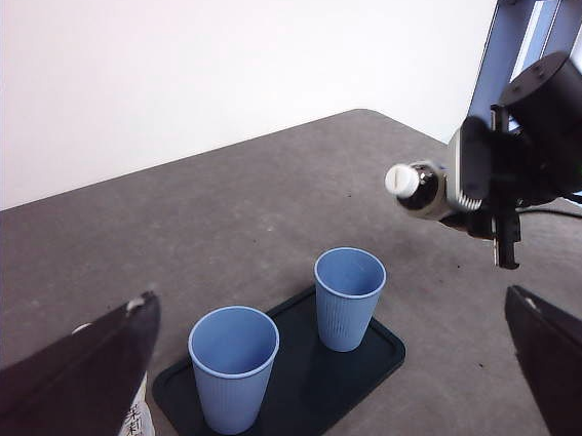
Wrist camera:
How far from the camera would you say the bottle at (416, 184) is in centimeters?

42.4cm.

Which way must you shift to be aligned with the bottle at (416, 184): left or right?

Should be right.

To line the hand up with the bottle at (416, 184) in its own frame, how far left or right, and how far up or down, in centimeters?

The gripper should go 7.4cm right and 7.2cm down.

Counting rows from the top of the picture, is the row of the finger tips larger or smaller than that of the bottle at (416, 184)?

The row number is larger for the finger tips.

